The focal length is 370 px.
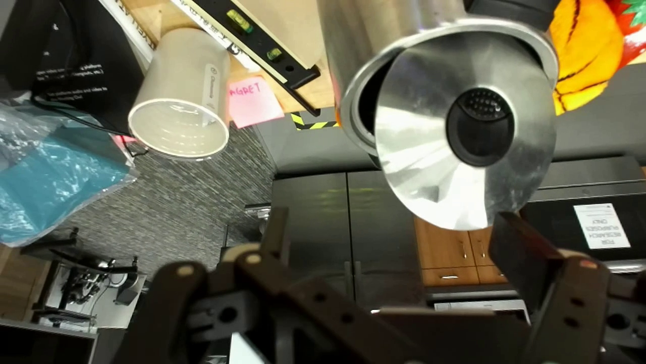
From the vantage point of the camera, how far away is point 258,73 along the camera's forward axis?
1.575ft

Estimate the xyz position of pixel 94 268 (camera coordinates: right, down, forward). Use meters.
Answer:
(-1.977, 0.743, 3.195)

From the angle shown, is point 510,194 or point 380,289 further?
point 380,289

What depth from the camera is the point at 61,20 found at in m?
0.38

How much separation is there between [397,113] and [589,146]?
291.2 centimetres

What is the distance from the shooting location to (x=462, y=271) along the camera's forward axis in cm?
236.1

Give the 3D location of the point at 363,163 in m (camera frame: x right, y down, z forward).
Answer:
(0.281, -0.135, 2.616)

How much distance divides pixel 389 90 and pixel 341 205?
8.130 ft

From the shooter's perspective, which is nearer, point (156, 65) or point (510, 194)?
point (510, 194)

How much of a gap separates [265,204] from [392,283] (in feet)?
3.75

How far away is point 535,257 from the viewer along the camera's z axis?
12.8 centimetres

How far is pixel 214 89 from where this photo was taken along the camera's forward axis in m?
0.39

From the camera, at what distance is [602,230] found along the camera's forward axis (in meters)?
2.32

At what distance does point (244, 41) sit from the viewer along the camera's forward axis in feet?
1.37

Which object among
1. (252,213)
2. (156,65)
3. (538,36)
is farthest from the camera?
(252,213)

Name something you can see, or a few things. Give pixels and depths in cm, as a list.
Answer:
- beige cup [176,96]: 35.1 cm

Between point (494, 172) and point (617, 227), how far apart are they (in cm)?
277.6

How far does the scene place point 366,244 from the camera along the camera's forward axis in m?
2.50
